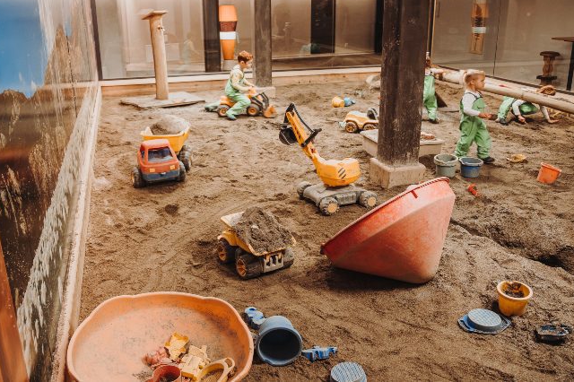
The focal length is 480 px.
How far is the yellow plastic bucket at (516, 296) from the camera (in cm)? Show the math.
Edge pixels: (496, 294), (533, 294)
Physical size: about 26.9 cm
Size in the image = 533 - 496 = 37 px
Distance = focal length * physical size / size in the image = 480 * 26.9 / 37 = 349.0 cm
